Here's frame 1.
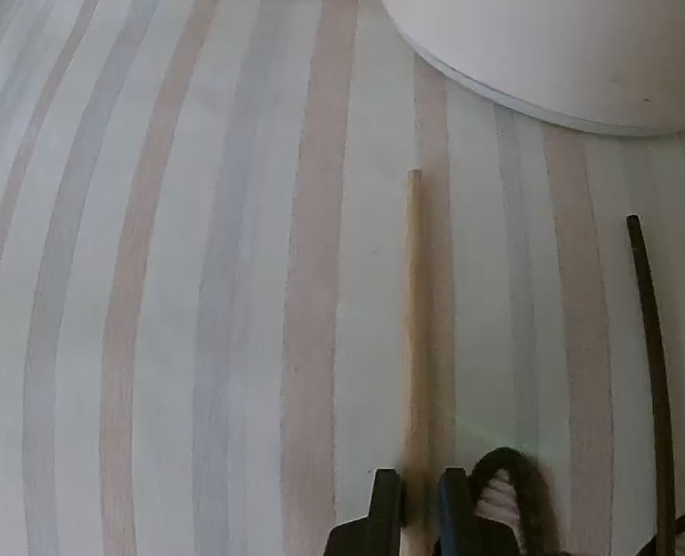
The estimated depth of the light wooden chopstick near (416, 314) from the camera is 13 cm.
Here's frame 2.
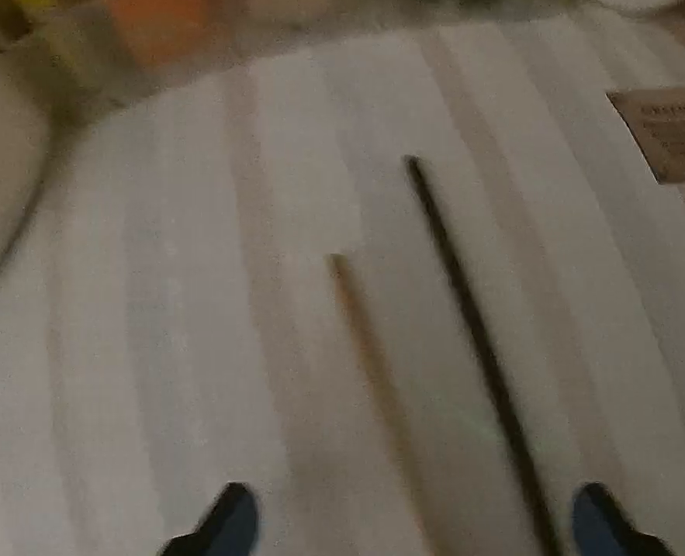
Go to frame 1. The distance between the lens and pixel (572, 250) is 13 cm.
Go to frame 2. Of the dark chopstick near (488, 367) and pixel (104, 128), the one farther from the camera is pixel (104, 128).
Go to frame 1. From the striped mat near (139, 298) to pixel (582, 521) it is 15 cm.
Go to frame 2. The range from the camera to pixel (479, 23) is 19 cm.
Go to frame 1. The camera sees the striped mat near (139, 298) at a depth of 15 cm.
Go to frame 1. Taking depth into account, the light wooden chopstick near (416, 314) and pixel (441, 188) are 4 cm apart.
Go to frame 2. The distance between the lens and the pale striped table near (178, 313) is 15 cm.
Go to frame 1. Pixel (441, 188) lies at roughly 14 cm from the camera.
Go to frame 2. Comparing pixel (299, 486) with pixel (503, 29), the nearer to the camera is pixel (299, 486).
